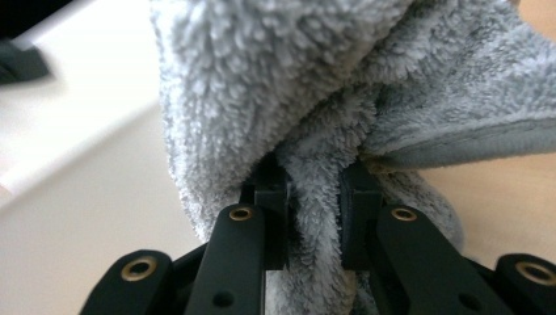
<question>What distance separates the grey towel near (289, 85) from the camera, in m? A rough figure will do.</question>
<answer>0.06</answer>
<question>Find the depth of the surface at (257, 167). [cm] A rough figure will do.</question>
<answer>9</answer>
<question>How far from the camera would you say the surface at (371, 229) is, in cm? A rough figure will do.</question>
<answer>7</answer>
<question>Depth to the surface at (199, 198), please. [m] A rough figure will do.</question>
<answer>0.09</answer>
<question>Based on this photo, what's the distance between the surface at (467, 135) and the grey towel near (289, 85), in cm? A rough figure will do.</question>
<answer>5</answer>
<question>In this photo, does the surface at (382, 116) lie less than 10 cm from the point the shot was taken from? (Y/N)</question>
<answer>Y.</answer>
